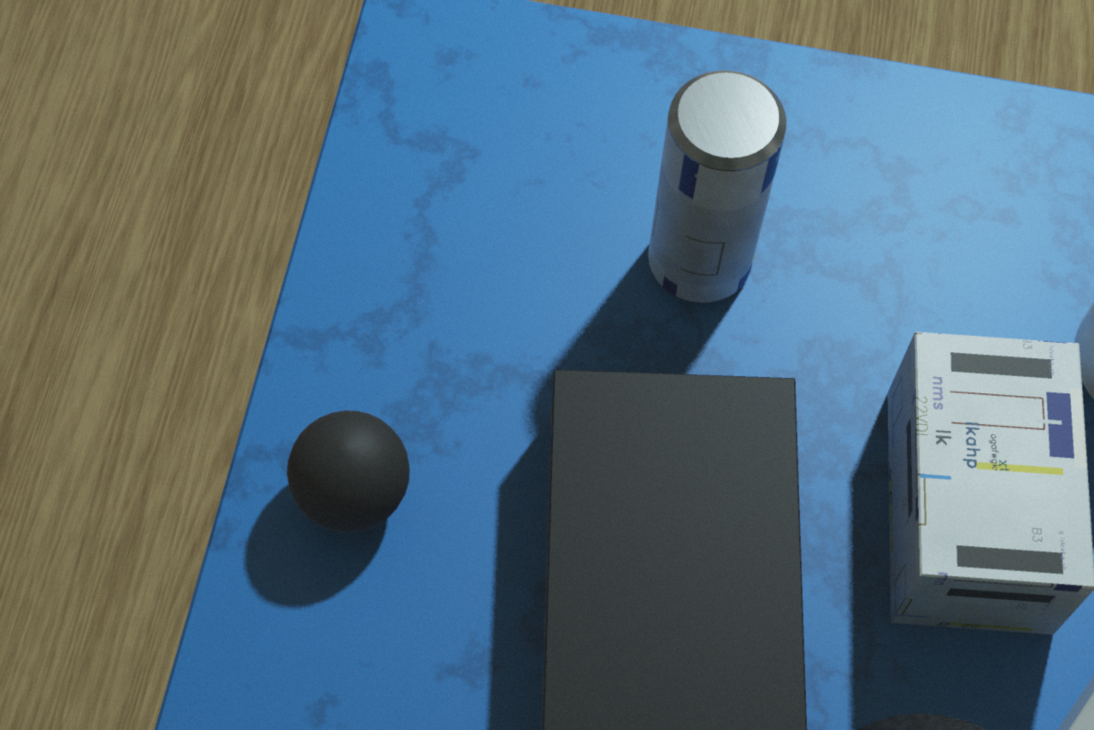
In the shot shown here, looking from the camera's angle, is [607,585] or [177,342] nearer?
[607,585]

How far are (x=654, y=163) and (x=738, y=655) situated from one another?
28.8 cm

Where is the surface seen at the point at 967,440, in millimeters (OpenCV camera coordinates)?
(189, 34, 817)

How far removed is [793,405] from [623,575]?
11.5 centimetres

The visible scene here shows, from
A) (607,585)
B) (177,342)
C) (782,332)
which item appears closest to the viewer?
(607,585)

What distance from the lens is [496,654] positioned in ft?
2.753

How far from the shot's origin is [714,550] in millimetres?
806

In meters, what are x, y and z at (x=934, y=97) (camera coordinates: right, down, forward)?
(0.208, -0.143, 0.978)

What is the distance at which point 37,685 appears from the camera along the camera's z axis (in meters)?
1.683

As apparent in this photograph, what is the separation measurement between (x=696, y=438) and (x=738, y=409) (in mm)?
25

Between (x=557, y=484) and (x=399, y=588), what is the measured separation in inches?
3.77

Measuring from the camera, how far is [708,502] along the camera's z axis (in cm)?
81.6

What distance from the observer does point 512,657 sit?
33.01 inches

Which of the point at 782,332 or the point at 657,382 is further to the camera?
the point at 782,332

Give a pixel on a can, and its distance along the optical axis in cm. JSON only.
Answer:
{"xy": [714, 184], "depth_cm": 81.4}

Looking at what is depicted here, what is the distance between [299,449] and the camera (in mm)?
830

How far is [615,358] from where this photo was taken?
0.906 metres

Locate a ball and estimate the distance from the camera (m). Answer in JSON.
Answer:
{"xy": [348, 471], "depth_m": 0.818}

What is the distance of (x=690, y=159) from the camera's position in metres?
0.806
